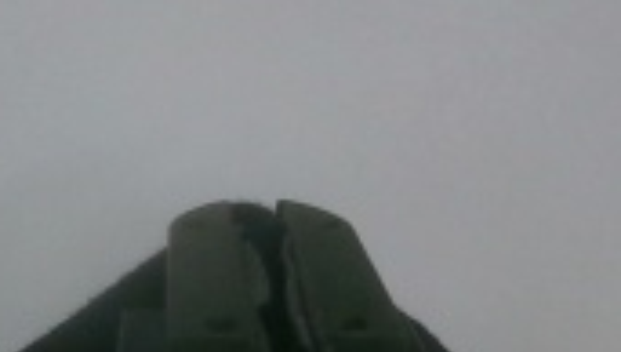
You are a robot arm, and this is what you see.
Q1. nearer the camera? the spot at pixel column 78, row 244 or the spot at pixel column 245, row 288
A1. The spot at pixel column 245, row 288

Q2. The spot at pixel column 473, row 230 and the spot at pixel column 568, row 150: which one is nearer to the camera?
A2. The spot at pixel column 473, row 230

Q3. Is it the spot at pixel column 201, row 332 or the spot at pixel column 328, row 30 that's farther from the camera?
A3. The spot at pixel column 328, row 30

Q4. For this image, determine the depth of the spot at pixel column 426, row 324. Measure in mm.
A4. Approx. 197 mm

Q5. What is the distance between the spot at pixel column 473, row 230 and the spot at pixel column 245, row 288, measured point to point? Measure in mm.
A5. Approx. 144 mm

